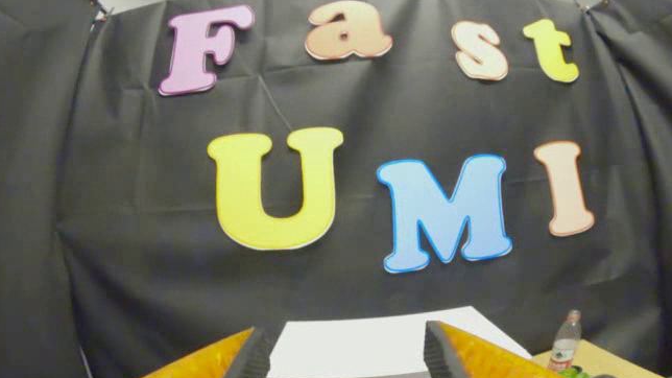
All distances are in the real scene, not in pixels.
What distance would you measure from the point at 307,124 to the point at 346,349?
24.35 inches

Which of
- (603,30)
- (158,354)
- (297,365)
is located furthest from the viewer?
(603,30)

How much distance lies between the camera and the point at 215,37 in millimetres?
896

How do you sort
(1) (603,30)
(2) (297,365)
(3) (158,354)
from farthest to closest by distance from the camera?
(1) (603,30)
(3) (158,354)
(2) (297,365)

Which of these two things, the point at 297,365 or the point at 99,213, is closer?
the point at 297,365

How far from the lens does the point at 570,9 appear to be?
91.9 cm

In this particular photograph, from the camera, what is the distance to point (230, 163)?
82.0 cm

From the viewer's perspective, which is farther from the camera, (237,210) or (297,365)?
(237,210)

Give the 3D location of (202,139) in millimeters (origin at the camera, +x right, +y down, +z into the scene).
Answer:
(-356, -148, 833)

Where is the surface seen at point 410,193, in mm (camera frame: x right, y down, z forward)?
(189, 14, 833)

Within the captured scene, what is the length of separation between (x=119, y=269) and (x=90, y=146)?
41.5 cm

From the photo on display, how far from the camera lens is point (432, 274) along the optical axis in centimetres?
80.3

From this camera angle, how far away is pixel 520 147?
0.856 m

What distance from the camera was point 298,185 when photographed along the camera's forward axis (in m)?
0.832

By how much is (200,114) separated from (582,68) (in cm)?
129.4

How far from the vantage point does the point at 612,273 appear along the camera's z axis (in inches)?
30.08

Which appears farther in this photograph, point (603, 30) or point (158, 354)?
point (603, 30)

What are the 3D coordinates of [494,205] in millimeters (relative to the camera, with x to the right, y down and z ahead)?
(426, 52, 830)

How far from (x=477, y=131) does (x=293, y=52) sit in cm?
58.5

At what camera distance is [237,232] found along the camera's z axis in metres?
0.785

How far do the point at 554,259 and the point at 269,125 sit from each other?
913 mm

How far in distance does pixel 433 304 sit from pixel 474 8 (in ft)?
3.535

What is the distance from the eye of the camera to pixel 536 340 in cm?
75.8
